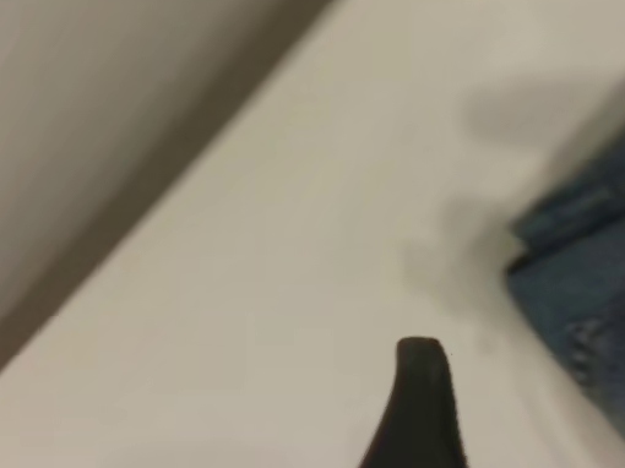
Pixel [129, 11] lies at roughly 37.7 centimetres from the camera.
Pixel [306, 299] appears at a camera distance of 40.4 centimetres.
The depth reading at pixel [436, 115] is 37.3 centimetres.
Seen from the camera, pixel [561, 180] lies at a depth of 34.5 centimetres.
